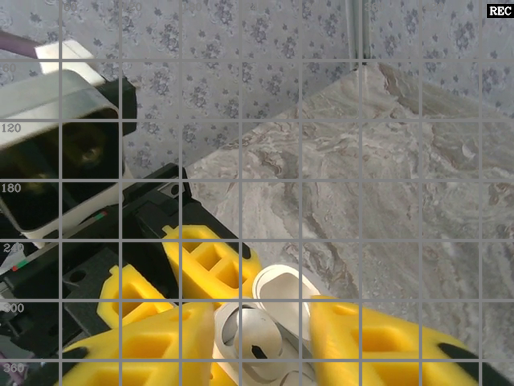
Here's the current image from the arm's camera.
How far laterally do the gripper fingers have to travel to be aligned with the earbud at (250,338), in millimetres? left 3 mm
